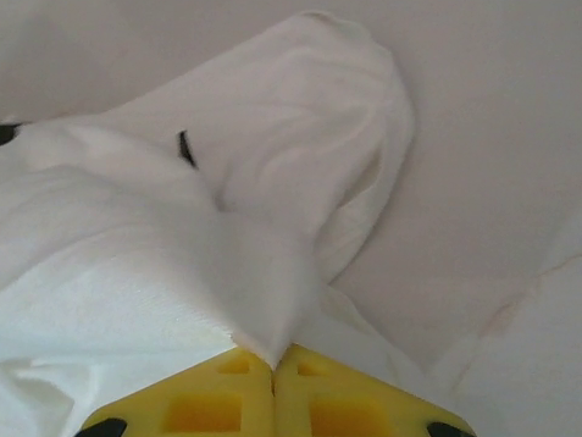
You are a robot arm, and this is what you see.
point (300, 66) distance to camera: 13.7 inches
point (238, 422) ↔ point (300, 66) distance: 12.2 inches
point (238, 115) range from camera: 13.8 inches
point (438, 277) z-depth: 10.4 inches
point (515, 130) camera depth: 11.0 inches
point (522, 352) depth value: 9.4 inches
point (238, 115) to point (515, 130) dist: 7.2 inches
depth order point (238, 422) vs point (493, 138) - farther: Point (493, 138)
